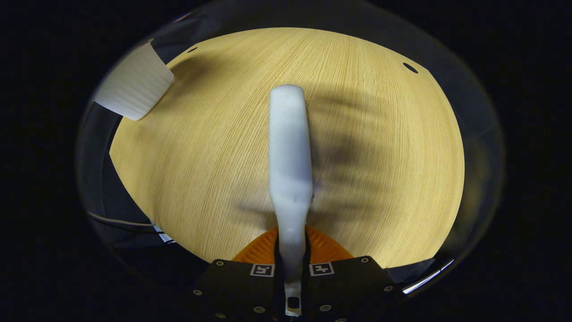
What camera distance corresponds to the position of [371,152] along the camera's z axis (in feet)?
0.53

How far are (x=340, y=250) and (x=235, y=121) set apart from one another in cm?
21.3

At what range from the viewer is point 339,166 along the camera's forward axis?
16.4 cm

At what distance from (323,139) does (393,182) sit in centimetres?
12.0

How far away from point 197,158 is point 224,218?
0.350 ft

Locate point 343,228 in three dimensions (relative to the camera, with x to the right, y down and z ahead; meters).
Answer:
(0.070, 0.090, 0.150)

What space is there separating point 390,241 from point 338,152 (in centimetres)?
17.3

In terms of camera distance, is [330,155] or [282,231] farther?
[330,155]

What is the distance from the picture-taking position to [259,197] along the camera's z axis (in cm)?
16.8

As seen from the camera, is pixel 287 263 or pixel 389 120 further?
pixel 389 120

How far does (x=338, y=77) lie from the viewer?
0.19m

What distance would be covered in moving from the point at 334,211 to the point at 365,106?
0.17 metres

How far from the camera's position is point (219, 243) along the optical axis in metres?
0.16

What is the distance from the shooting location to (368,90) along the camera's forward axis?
17.9 centimetres

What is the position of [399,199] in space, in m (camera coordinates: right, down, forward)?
(0.157, 0.056, 0.148)

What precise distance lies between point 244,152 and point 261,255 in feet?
0.45

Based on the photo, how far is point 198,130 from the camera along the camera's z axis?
194 mm

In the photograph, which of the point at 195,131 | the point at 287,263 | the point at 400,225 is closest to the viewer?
the point at 287,263

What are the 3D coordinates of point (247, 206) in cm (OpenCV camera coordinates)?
(-4.9, 5.9, 16.7)

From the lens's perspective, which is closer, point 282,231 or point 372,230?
point 282,231

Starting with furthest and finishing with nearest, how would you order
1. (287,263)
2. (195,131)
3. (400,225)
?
(195,131)
(400,225)
(287,263)

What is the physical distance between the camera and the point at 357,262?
6.4 centimetres

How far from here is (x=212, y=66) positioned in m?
0.23
